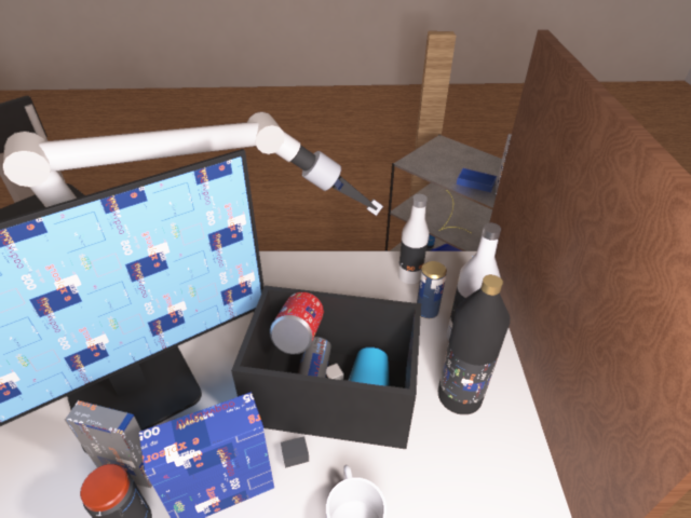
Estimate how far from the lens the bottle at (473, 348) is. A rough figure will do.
0.81 m
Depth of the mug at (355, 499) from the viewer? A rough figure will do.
0.81 m
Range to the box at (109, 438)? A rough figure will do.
0.74 m
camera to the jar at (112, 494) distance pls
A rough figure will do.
0.69 m
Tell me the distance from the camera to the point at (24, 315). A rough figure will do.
0.74 m
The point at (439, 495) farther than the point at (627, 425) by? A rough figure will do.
0.18 m
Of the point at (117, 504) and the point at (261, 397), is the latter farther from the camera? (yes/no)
yes
